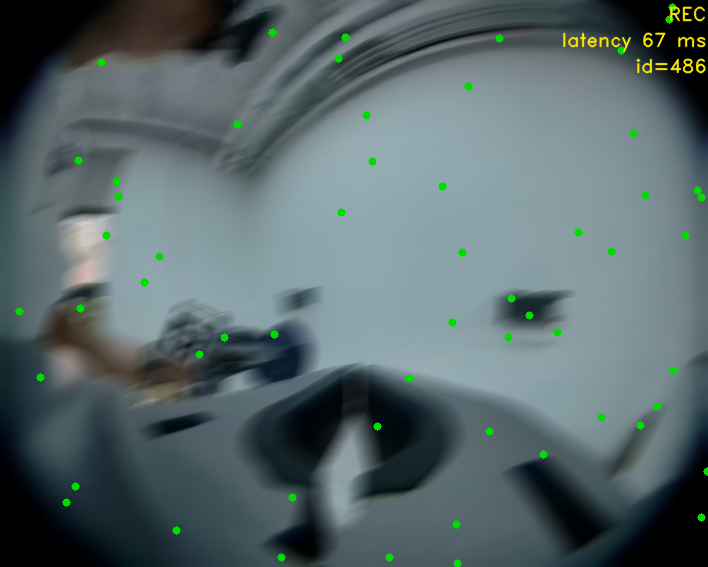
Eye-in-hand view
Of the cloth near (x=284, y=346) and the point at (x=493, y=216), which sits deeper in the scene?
the point at (x=493, y=216)
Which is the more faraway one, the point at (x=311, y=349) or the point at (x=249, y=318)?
the point at (x=249, y=318)
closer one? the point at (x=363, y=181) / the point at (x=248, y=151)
the point at (x=363, y=181)
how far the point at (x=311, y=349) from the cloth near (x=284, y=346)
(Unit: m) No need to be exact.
roughly 0.82 metres
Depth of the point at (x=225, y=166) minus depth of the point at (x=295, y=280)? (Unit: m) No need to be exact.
roughly 0.23 metres
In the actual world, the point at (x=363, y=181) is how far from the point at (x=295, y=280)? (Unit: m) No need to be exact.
roughly 0.74 metres
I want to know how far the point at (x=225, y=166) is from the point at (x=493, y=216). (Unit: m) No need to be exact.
roughly 2.37 metres
